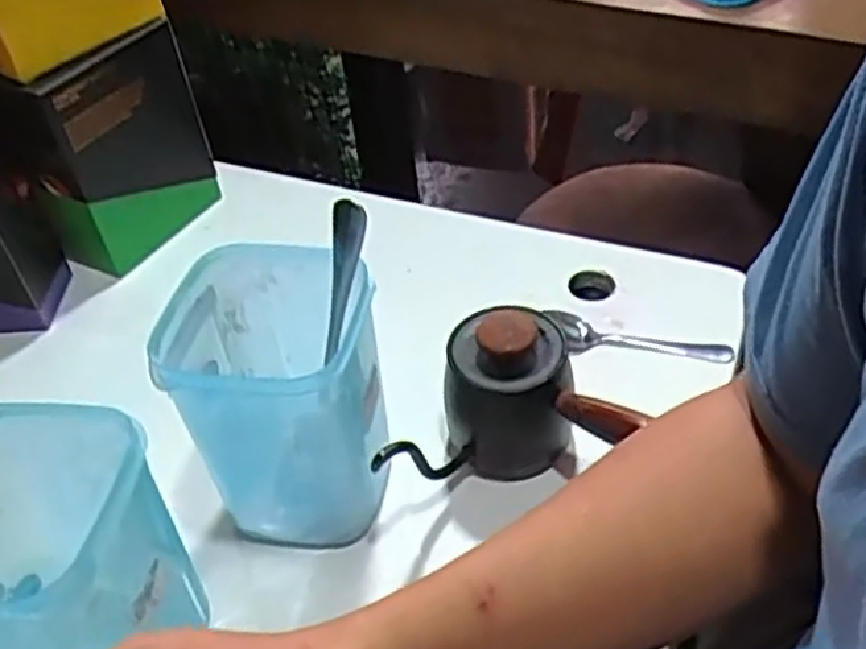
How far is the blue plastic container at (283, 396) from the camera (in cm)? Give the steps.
Edges: (267, 243), (267, 543)
Actual size ≈ 16.5 cm
Apparent size = 543 − 243 = 300 px
Focal length ≈ 880 px
Depth = focal length × actual size / apparent size = 880 × 16.5 / 300 = 48.4 cm
